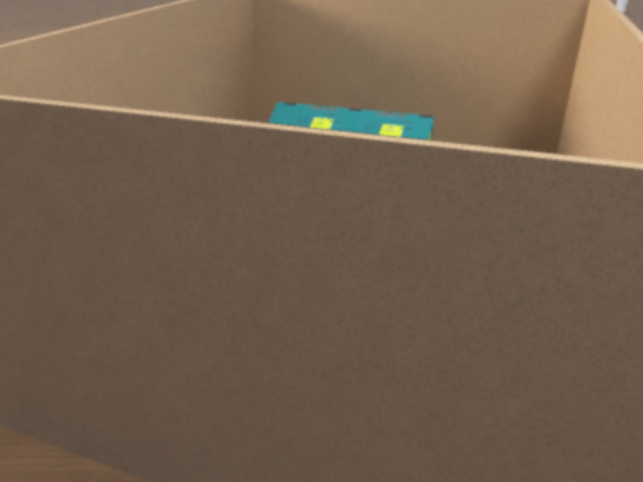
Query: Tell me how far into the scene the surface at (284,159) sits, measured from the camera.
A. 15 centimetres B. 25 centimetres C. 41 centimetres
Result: B. 25 centimetres
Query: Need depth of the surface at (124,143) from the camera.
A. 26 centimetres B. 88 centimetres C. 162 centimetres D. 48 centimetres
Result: A. 26 centimetres
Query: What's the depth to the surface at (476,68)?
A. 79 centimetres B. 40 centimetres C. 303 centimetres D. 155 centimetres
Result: A. 79 centimetres
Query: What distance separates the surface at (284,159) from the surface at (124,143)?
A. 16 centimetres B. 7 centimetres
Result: B. 7 centimetres
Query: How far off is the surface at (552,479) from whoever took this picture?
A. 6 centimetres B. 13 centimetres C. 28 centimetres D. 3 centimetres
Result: C. 28 centimetres
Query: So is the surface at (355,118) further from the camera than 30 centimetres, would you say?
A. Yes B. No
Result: A. Yes
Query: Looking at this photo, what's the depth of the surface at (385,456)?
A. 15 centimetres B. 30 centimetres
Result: B. 30 centimetres
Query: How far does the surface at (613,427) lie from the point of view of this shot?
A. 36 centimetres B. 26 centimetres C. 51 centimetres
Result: B. 26 centimetres
